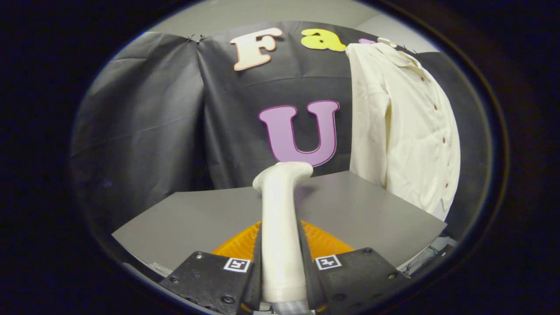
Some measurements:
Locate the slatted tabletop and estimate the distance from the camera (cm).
can't see any slatted tabletop
Give me the depth of the grey tabletop @ 363,210.
roughly 16.4 centimetres
